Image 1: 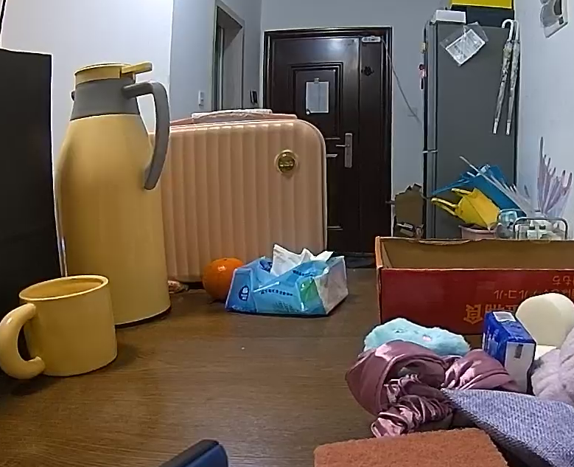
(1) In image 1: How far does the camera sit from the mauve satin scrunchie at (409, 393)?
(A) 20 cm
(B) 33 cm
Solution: B
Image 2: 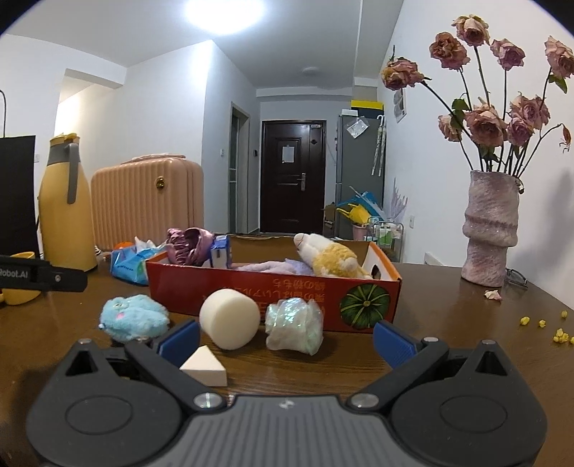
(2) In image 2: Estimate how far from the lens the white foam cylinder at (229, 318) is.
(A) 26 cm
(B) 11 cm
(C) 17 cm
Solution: A
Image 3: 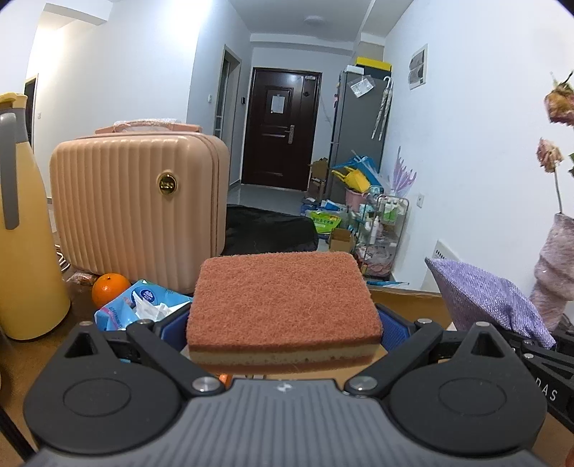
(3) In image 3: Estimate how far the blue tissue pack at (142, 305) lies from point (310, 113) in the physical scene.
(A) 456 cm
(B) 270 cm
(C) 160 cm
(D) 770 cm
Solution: A
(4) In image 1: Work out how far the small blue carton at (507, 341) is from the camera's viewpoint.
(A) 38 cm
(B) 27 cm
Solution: A
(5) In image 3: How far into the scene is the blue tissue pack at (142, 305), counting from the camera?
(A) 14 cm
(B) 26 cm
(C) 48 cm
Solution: B
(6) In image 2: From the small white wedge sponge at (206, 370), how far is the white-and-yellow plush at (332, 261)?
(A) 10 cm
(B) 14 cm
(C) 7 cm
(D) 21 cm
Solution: D
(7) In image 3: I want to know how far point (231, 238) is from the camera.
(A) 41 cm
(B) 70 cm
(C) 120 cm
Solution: C
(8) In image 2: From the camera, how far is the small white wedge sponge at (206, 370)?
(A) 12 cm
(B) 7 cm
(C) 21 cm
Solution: C
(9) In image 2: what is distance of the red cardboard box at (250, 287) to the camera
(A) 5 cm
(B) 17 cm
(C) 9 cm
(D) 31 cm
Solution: D
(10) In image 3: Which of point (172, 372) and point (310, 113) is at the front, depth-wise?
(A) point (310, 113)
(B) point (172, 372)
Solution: B
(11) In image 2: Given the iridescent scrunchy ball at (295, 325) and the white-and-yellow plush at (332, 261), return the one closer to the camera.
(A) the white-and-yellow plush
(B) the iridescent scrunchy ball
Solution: B
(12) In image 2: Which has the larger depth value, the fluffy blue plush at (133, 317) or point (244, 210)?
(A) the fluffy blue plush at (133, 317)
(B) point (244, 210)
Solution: B
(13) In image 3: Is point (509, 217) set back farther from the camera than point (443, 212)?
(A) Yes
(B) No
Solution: B
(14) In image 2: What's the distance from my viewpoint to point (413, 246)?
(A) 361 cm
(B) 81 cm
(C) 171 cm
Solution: C
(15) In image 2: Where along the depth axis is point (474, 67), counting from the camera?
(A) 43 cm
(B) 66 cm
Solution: B
